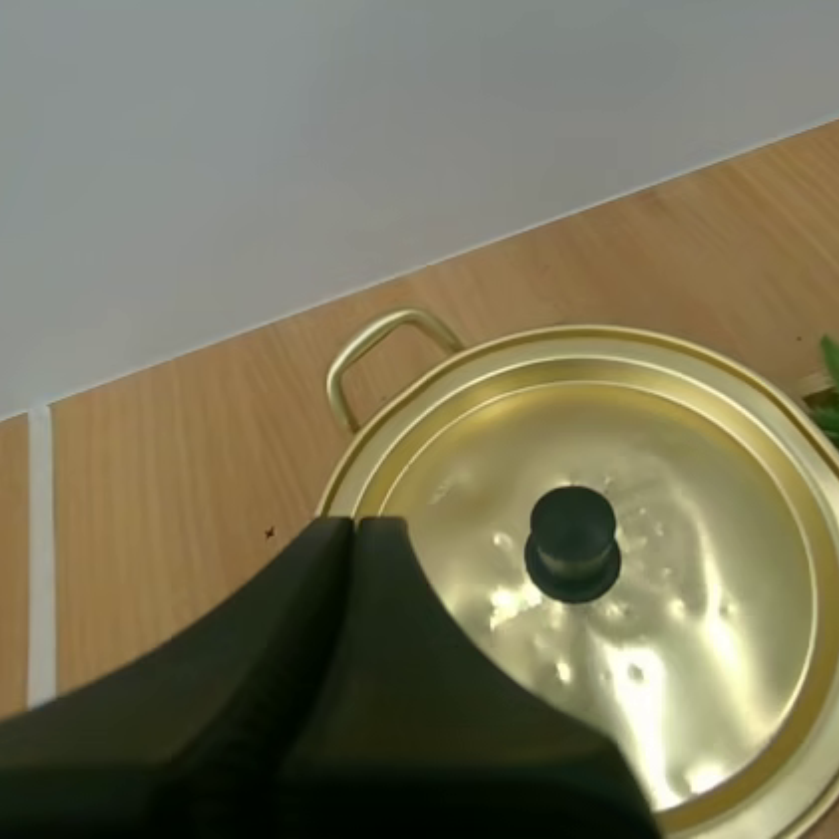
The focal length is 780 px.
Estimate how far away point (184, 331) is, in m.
0.403
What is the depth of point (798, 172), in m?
0.424
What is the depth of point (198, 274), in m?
0.377
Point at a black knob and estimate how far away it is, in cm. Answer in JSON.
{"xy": [572, 541], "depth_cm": 22.0}
